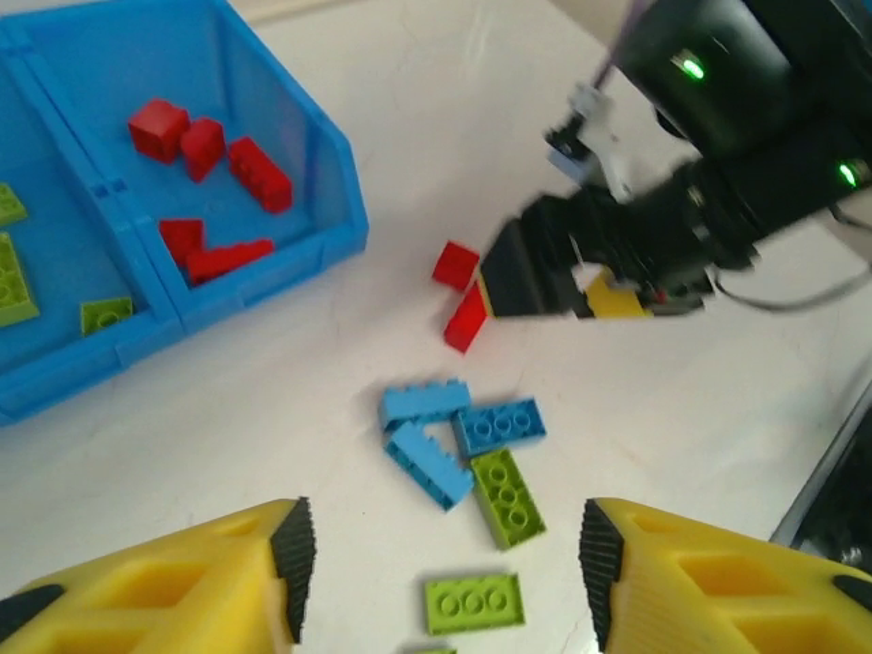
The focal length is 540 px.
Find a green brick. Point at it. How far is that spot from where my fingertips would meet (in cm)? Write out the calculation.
Where the fingertips would meet: pixel (445, 525), depth ≈ 9.4 cm
Green brick: pixel (506, 496), depth ≈ 37.9 cm
Forward = object depth - fingertip depth = 37.9 - 9.4 = 28.5 cm
Right of the fingertips ≈ 4.8 cm
Down from the fingertips ≈ 8.6 cm
Straight-line distance = sqrt(forward^2 + right^2 + down^2) = sqrt(28.5^2 + 4.8^2 + 8.6^2) = 30.2 cm
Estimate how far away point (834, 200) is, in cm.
23.4
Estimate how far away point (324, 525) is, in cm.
35.5
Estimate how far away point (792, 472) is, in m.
0.460
